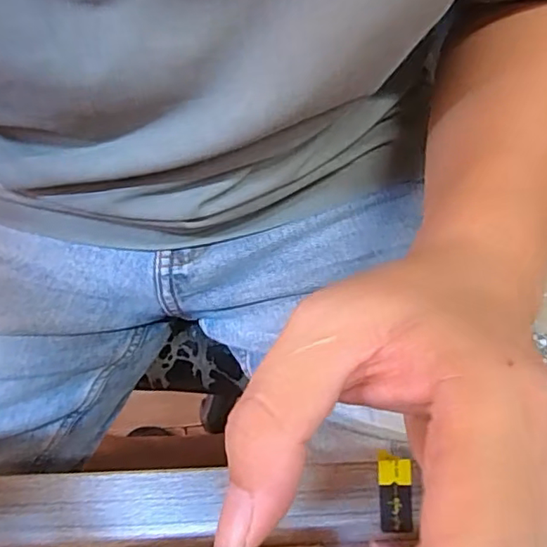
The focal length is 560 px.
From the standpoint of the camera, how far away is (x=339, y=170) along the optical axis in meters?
0.384

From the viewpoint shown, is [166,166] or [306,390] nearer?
[306,390]

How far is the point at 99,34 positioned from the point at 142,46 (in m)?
0.018

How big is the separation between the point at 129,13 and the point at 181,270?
177 millimetres

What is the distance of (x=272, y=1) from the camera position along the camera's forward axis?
0.246m

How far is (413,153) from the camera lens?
396mm

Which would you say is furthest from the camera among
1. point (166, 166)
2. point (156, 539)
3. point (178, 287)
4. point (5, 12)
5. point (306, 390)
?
point (178, 287)

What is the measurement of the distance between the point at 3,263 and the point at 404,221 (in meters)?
0.280

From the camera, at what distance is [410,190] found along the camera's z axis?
0.392 meters

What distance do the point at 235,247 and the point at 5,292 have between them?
168 mm

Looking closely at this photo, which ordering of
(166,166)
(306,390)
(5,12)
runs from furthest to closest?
(166,166) → (5,12) → (306,390)

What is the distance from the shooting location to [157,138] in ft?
0.987

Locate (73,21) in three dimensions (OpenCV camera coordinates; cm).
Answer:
(-8.5, -10.7, 25.5)

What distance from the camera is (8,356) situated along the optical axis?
411 millimetres

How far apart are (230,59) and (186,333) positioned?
11.55 inches

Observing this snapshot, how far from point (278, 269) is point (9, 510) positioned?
0.231m

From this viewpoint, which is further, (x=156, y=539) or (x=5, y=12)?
(x=5, y=12)

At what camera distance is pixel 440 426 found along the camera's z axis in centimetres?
12.1

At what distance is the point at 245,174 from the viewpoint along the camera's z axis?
337 millimetres

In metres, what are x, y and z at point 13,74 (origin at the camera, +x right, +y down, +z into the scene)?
(-0.115, -0.087, 0.264)

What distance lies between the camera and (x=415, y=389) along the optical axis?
0.136 m

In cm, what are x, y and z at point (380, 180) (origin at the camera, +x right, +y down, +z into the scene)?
(7.4, -6.3, 38.3)

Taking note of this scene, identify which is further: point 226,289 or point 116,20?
point 226,289
